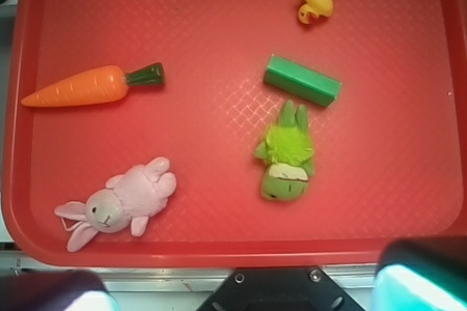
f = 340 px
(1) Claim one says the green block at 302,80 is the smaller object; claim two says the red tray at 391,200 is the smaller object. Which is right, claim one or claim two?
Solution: claim one
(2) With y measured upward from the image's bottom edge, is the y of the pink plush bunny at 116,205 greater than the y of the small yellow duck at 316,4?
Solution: no
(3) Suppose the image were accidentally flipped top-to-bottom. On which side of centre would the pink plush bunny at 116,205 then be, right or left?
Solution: left
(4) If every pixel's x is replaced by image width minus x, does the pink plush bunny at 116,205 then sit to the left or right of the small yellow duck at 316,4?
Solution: right
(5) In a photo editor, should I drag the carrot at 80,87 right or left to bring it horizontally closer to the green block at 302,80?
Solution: right
